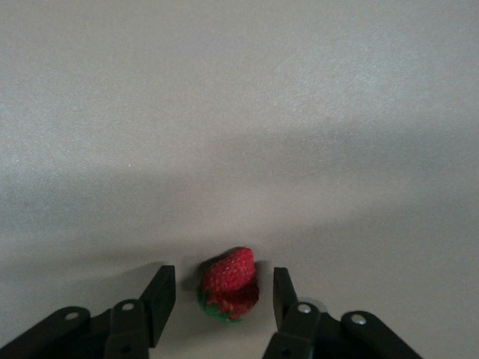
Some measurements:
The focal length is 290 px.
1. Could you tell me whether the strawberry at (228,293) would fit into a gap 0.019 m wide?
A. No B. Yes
A.
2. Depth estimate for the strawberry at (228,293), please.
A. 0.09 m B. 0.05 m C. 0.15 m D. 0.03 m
C.
